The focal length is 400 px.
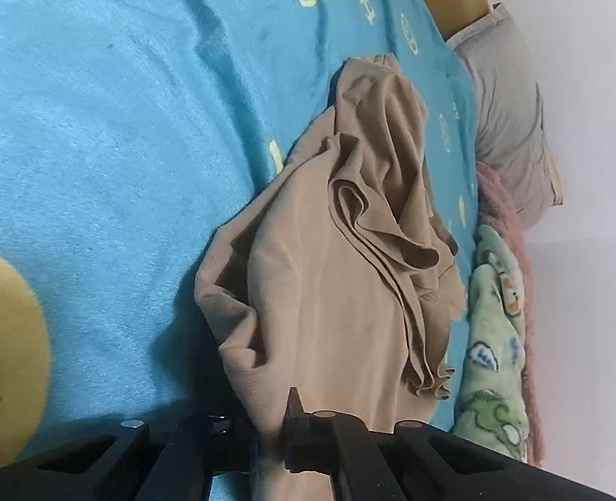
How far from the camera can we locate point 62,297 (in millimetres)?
102

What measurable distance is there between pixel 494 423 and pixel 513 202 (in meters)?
0.722

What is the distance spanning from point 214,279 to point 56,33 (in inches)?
4.69

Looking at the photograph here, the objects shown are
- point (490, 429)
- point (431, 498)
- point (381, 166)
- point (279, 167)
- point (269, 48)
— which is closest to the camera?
point (431, 498)

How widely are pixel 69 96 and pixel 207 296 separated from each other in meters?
0.091

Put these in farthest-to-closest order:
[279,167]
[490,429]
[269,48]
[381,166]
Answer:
[490,429] > [381,166] > [269,48] > [279,167]

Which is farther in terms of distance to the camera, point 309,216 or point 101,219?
point 309,216

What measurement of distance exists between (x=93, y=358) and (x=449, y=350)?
0.612 metres

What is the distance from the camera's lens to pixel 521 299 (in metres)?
0.816

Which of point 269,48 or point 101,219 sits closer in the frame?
point 101,219

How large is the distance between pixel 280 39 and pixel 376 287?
178mm

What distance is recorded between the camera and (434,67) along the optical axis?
0.703m

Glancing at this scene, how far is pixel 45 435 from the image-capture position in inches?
3.50

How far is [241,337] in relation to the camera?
0.129m

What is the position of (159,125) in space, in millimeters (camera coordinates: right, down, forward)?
(-58, -52, 147)

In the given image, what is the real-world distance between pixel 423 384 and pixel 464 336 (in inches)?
17.87

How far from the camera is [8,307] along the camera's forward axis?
0.087 metres

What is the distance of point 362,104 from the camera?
27.9 cm

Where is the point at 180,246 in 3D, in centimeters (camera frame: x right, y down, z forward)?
(-4.8, -0.2, 14.7)

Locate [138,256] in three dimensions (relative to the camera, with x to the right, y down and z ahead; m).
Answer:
(-0.059, 0.001, 0.129)

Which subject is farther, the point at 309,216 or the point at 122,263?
the point at 309,216

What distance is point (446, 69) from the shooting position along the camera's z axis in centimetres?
79.3

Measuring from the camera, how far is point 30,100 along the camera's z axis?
0.332ft
